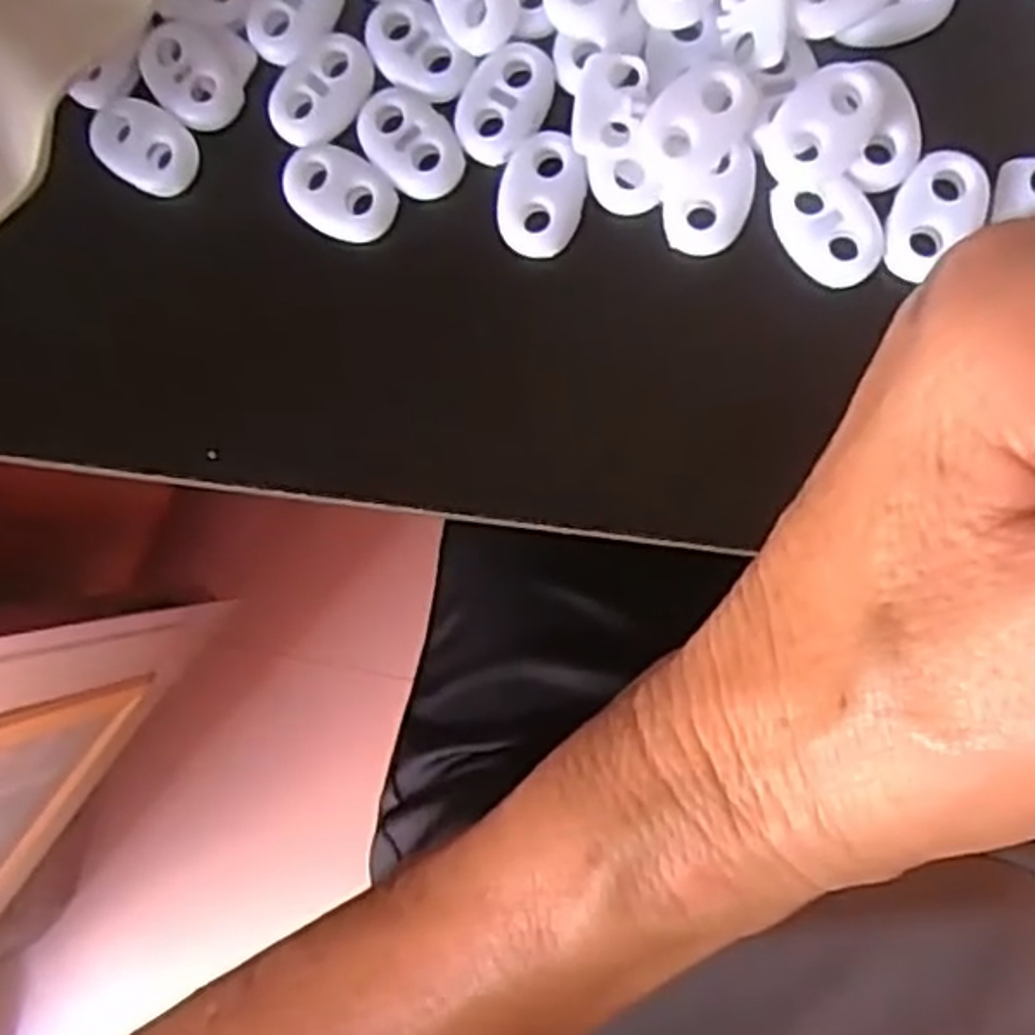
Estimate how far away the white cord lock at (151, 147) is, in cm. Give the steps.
Opposite edges: (93, 115), (196, 177)
Physical size ≈ 2.3 cm
Size in the image = √((196 − 93)² + (177 − 115)²) = 120 px
Focal length ≈ 1050 px
Distance = focal length × physical size ÷ size in the image = 1050 × 2.3 ÷ 120 = 20.1 cm
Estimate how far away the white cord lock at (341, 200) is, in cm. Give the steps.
Opposite edges: (286, 163), (392, 225)
Physical size ≈ 2.3 cm
Size in the image = √((392 − 286)² + (225 − 163)²) = 123 px
Distance = focal length × physical size ÷ size in the image = 1050 × 2.3 ÷ 123 = 19.6 cm
